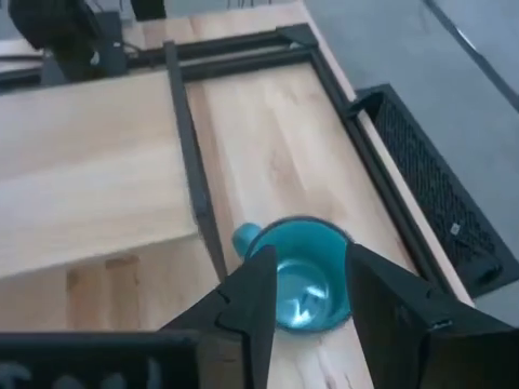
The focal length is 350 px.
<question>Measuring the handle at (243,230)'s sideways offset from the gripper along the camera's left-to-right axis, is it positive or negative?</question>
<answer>negative</answer>
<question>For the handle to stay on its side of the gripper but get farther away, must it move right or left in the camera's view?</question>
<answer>left</answer>
